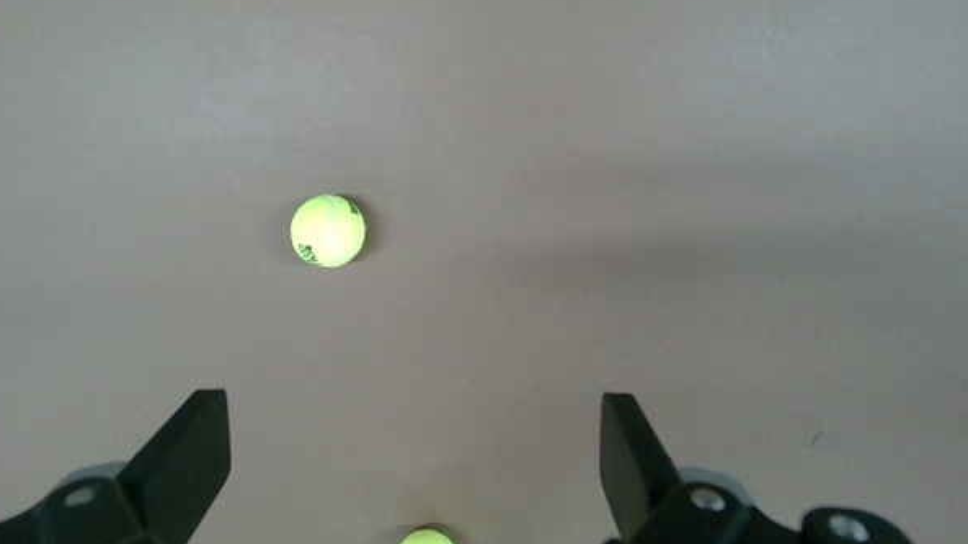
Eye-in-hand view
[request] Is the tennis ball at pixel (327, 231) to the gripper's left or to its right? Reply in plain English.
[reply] The lateral correction needed for the tennis ball at pixel (327, 231) is to the left.
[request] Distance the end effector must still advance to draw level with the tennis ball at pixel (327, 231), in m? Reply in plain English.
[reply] For the fingertips to be even with the tennis ball at pixel (327, 231), the arm must advance 0.414 metres.
